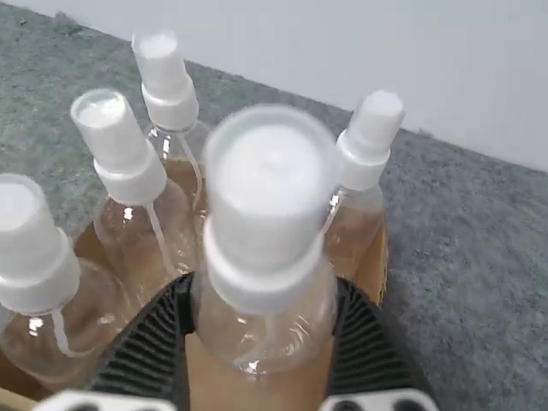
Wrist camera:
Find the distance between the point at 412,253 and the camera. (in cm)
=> 28 cm.
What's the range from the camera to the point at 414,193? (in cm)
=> 32 cm.
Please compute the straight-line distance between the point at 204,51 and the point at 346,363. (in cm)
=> 35 cm.
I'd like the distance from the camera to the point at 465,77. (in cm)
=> 30 cm.
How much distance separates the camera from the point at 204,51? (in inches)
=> 15 in.
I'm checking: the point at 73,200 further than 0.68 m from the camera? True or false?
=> False.
